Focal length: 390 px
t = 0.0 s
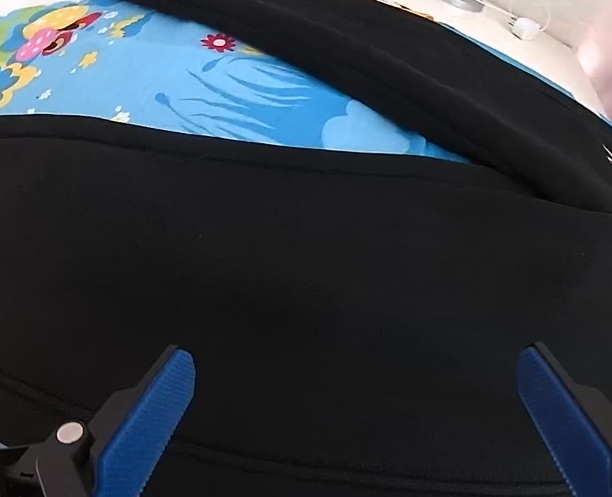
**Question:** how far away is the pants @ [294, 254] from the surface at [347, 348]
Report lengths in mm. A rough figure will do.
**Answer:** around 59 millimetres

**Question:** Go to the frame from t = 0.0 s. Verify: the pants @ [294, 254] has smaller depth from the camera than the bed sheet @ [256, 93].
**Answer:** yes

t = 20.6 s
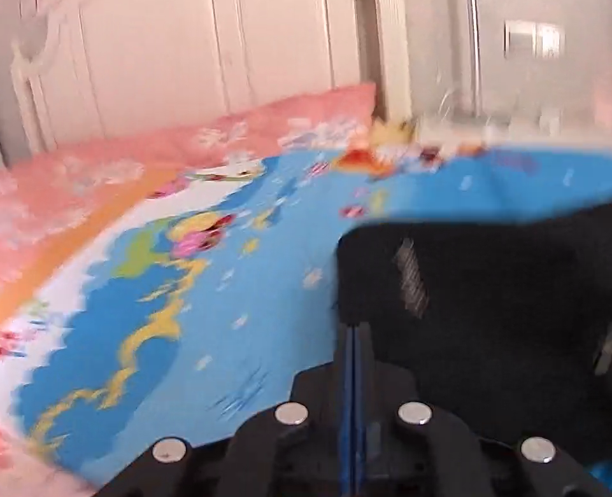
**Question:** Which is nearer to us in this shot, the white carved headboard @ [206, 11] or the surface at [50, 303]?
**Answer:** the surface at [50, 303]

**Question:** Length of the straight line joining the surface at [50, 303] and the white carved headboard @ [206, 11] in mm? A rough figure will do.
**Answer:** around 921 millimetres

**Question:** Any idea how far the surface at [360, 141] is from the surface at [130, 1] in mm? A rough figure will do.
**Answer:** around 925 millimetres

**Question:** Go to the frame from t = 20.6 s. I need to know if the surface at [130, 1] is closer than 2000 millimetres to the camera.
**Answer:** yes

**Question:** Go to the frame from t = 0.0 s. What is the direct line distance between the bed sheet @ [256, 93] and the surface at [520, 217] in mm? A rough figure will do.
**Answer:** around 219 millimetres

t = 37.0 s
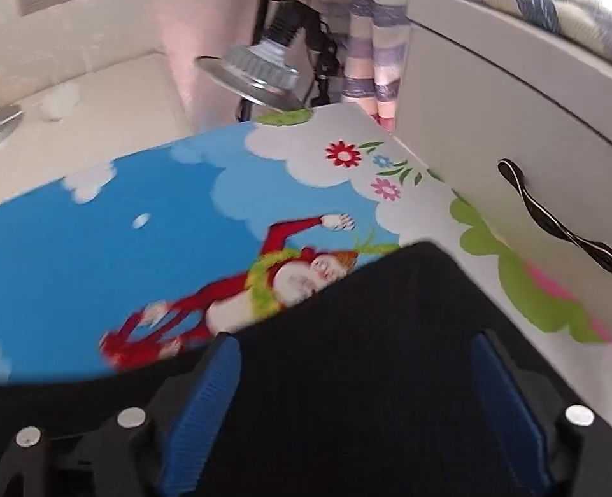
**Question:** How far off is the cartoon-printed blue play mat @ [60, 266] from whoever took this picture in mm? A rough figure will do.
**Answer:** around 287 millimetres

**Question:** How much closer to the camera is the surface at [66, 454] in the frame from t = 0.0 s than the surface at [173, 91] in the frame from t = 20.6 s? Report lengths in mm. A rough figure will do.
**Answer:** 1055 millimetres

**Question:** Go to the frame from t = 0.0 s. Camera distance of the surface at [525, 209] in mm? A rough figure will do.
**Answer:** around 256 millimetres

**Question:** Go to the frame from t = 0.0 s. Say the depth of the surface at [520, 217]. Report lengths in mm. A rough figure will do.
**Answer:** around 253 millimetres

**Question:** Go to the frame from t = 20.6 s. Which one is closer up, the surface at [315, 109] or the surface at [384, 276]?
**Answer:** the surface at [384, 276]

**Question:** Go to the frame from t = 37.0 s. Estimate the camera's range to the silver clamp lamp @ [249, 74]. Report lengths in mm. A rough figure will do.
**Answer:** around 502 millimetres

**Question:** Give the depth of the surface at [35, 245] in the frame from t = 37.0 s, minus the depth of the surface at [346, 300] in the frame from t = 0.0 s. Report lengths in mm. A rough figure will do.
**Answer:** 94 millimetres

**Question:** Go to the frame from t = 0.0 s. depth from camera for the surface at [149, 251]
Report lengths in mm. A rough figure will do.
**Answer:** around 199 millimetres

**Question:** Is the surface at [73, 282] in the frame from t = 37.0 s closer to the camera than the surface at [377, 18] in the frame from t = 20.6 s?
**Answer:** yes

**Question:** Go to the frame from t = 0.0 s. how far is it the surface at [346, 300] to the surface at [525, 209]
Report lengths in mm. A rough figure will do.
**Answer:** around 157 millimetres

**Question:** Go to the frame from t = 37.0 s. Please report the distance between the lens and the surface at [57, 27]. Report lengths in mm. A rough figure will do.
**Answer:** around 552 millimetres

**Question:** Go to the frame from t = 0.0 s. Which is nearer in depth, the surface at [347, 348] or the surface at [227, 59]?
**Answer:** the surface at [347, 348]

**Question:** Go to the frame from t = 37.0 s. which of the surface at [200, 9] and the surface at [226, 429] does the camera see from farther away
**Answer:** the surface at [200, 9]

